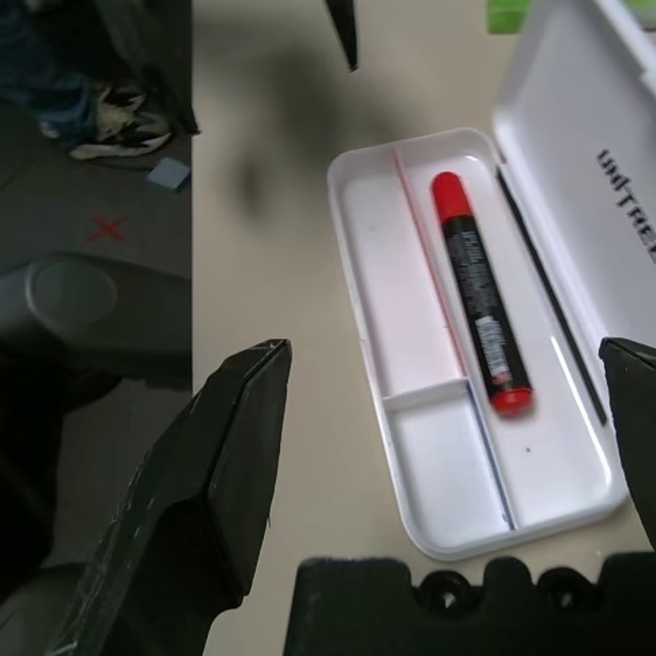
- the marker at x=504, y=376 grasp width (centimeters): 1.6
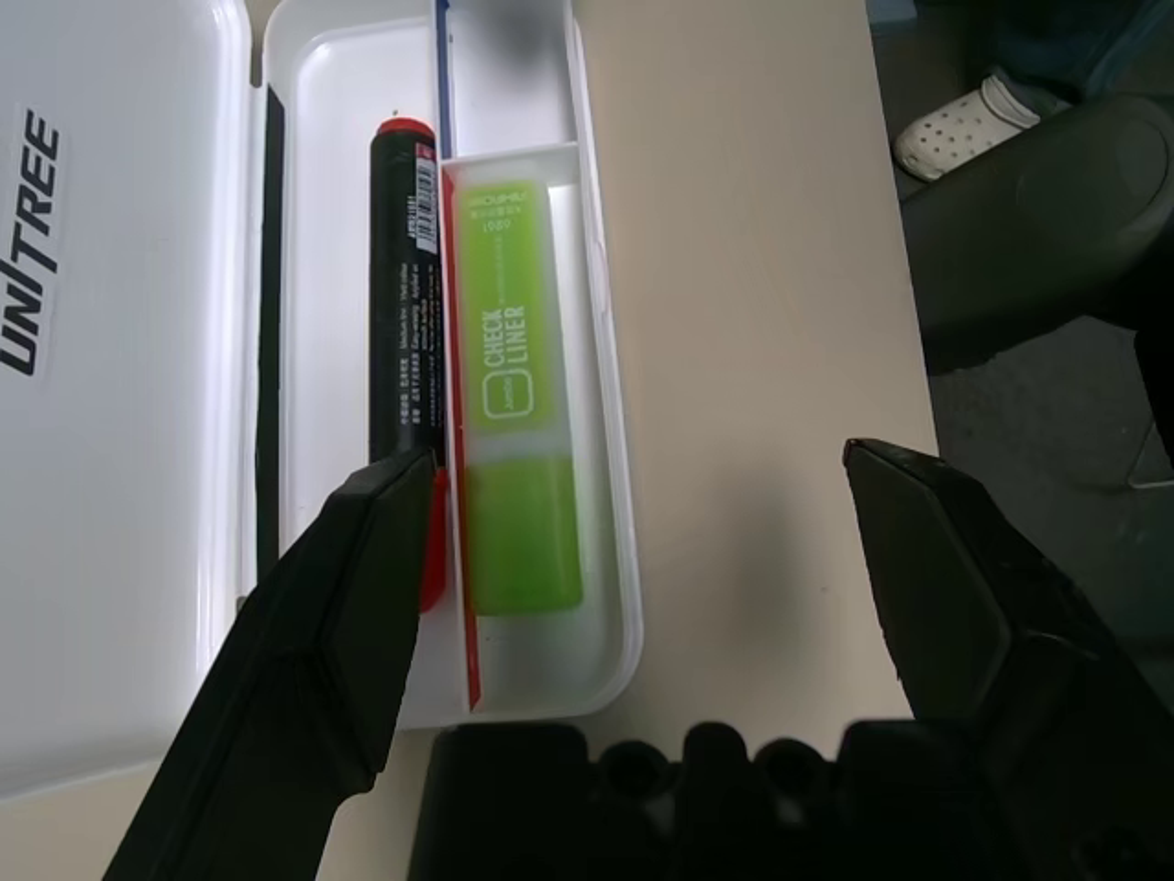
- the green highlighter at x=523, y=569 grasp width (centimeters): 2.3
